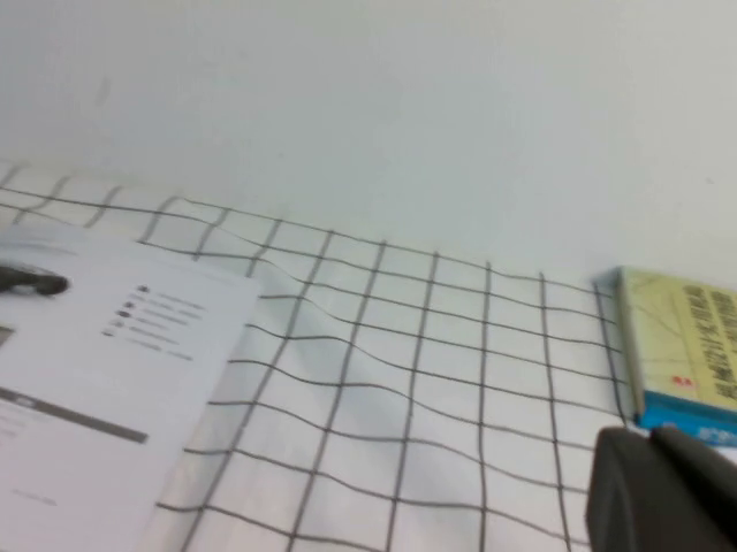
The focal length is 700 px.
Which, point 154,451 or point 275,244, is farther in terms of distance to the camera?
point 275,244

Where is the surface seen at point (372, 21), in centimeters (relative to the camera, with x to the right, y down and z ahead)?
(0.5, -19.4, 50.5)

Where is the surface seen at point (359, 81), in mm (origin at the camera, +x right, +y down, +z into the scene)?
(-5, -160, 533)

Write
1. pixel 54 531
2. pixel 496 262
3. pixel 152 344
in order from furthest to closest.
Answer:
pixel 496 262 → pixel 152 344 → pixel 54 531

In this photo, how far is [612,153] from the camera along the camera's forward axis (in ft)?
1.788

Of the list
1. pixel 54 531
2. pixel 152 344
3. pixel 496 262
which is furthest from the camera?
pixel 496 262

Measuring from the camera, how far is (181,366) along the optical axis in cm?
43.3

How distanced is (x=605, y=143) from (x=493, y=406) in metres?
0.230

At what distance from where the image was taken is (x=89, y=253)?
0.508 m

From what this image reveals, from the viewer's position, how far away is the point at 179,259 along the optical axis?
0.526m

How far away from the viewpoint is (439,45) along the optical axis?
0.510m

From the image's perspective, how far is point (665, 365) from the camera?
49.0 centimetres

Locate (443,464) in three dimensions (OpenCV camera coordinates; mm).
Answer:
(45, 101, 406)

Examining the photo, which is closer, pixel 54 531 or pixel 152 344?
pixel 54 531

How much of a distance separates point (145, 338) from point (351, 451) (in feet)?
0.497

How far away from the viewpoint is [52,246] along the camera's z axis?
50.7cm

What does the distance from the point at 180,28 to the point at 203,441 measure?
31.3cm

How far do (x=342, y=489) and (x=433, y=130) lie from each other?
0.298m

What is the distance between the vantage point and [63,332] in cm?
43.1

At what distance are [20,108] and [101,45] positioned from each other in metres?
0.096

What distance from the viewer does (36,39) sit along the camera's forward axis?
1.768 ft

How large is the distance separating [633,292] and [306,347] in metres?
0.275
